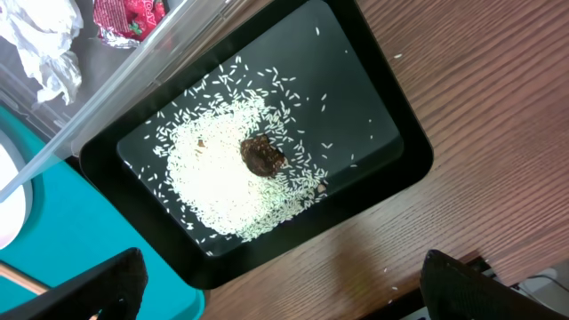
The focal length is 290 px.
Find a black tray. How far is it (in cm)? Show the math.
Position in the image: (392, 156)
Opposite edges: (120, 211), (389, 68)
Span in the image = √((389 - 120)² + (211 - 68)²) = 305 px
True span ≈ 27.5 cm
Depth = focal length · true span / span in the image = 290 · 27.5 / 305 = 26.1 cm
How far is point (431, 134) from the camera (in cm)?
27.6
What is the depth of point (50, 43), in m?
0.222
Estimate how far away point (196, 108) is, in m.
0.273
